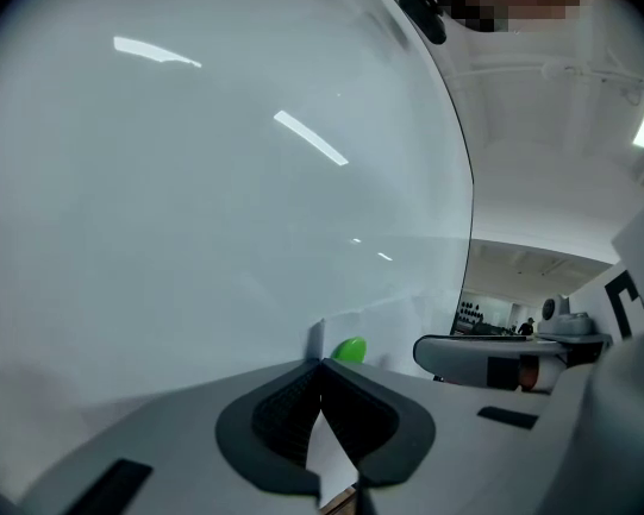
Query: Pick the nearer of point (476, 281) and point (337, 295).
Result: point (337, 295)
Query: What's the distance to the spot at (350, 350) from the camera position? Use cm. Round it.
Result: It's roughly 12cm from the lens.
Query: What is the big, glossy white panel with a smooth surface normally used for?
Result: Probably writing on, like a whiteboard
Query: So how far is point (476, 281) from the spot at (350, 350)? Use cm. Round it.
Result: Roughly 635cm in a straight line.
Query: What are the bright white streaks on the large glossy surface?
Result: Reflections of lights
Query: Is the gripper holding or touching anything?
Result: The gripper seems to be touching a white piece next to a green object, but it's hard to be sure.
